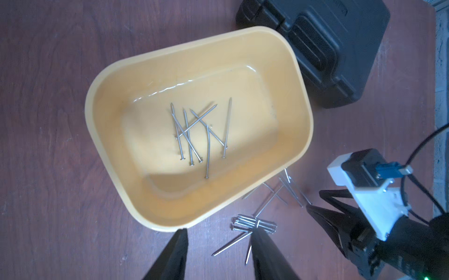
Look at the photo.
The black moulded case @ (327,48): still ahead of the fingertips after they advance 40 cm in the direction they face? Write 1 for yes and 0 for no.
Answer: 0
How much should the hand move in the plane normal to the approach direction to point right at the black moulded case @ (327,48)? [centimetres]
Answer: 16.0 cm to the right / 10.2 cm up
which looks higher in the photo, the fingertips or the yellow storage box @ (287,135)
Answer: the yellow storage box @ (287,135)
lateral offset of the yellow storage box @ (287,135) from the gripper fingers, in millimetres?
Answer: 103 mm to the right
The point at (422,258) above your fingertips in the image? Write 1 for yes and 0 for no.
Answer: 0
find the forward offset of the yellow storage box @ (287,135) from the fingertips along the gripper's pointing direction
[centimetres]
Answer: 16.2 cm
